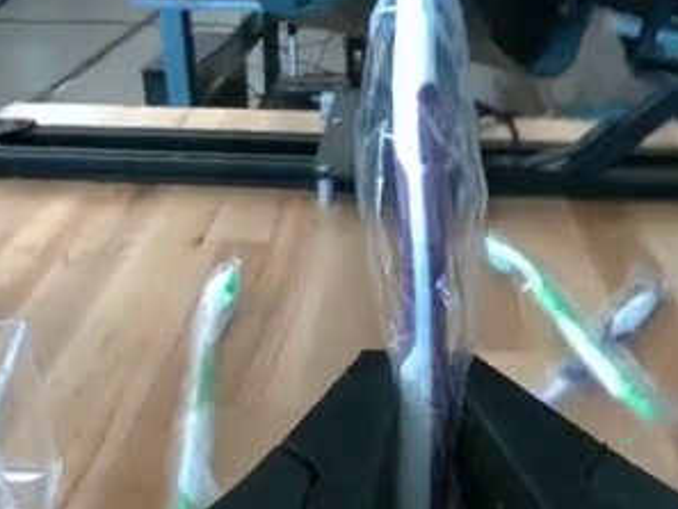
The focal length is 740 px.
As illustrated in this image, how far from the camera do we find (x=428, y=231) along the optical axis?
0.292ft

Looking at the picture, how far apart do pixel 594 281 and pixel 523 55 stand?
1.132ft

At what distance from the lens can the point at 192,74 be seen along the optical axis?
1801 mm

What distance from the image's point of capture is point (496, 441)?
0.250 feet

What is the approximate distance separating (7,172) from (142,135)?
11.8 cm

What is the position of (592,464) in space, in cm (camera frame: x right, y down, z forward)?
(2.4, 2.0, 7.0)

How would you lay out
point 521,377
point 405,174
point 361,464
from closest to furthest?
point 361,464, point 405,174, point 521,377

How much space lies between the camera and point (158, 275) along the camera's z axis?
49.4 cm

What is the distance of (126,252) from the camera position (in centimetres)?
52.0

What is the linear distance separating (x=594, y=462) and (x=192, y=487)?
281 millimetres

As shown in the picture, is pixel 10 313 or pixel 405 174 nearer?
pixel 405 174

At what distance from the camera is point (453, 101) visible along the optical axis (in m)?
0.093

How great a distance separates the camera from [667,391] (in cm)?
38.5

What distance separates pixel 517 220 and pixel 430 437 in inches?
19.50

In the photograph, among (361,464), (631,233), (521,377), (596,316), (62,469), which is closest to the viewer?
(361,464)

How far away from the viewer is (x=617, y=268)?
50.0cm

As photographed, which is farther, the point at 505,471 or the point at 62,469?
the point at 62,469

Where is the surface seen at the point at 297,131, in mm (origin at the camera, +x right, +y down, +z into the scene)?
(-39, -117, 711)

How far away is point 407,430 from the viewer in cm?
8.8

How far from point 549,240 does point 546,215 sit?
41 mm

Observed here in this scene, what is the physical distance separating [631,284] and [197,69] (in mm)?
1523

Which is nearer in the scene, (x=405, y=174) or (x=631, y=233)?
(x=405, y=174)

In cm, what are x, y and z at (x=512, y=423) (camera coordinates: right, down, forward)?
(1.9, 1.9, 8.0)
